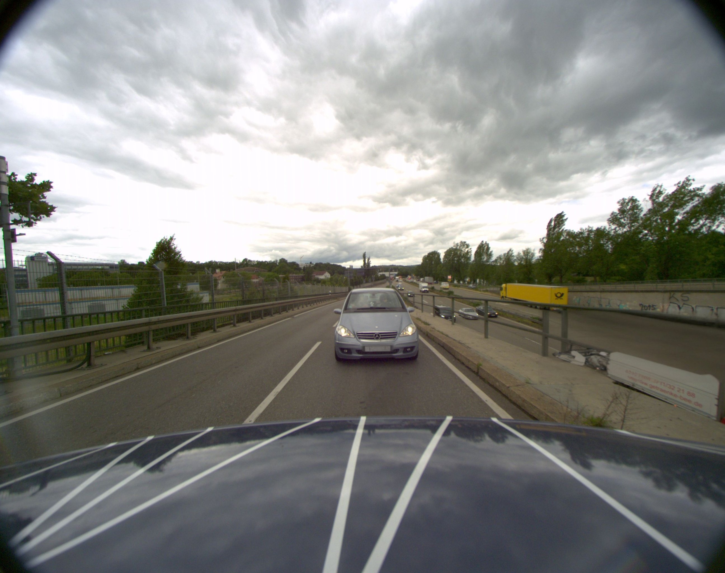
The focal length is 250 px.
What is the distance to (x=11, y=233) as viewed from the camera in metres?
4.07

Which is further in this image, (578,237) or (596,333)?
(578,237)

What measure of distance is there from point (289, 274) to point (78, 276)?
21.6 meters

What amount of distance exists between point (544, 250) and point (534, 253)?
22.6m

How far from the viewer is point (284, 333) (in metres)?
9.84

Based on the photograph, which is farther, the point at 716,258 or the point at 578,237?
the point at 578,237

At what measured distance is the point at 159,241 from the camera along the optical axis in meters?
10.7

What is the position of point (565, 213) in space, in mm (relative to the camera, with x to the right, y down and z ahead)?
(51567, -19368, 65010)

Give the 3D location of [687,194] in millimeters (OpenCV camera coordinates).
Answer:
(51697, -15159, 40684)

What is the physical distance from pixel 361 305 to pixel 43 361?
5799 millimetres

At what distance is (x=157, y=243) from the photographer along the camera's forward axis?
10.7 meters

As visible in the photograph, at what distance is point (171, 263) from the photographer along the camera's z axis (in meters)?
11.0

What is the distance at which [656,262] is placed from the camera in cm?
4437

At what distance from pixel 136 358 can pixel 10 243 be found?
317 centimetres

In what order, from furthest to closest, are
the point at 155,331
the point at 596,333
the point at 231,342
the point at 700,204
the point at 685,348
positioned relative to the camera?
the point at 700,204
the point at 596,333
the point at 685,348
the point at 231,342
the point at 155,331

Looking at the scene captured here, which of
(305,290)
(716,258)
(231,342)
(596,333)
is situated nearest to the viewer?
(231,342)

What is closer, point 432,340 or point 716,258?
point 432,340

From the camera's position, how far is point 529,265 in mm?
78675

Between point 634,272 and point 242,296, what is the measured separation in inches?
2805

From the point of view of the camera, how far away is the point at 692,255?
124 ft

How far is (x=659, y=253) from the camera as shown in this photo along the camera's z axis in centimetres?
4219

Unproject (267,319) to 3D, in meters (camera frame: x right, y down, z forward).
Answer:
(-5.13, 1.61, 13.51)

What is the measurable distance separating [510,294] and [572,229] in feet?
74.4
